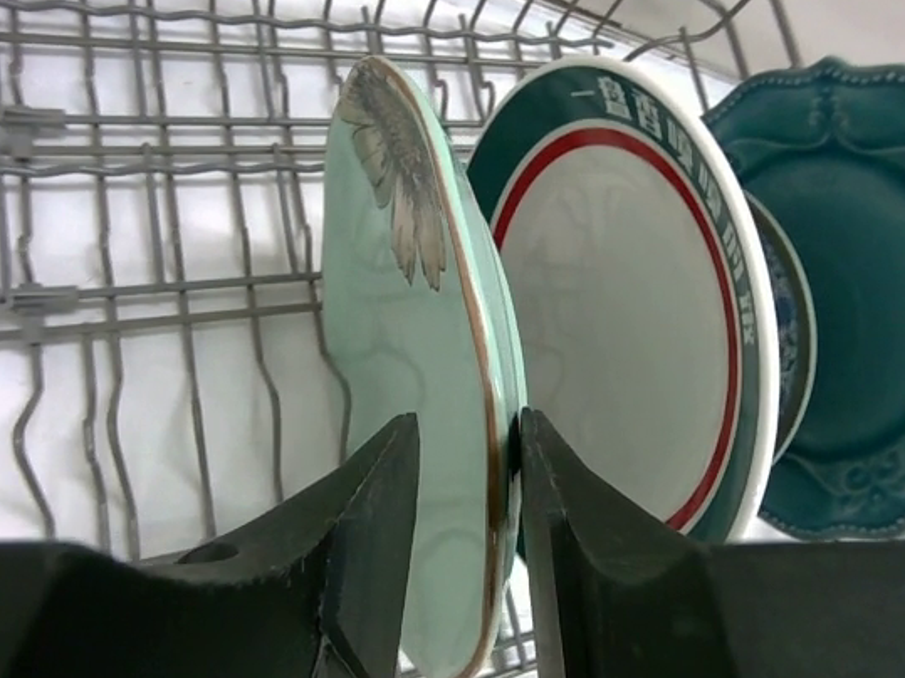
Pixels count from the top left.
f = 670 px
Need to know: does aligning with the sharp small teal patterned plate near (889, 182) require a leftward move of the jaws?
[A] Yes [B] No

B

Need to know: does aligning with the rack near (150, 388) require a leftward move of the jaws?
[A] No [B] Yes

B

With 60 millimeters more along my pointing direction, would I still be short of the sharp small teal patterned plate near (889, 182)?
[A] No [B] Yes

B

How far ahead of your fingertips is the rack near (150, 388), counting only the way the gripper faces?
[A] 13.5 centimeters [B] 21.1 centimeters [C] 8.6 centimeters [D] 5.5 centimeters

C

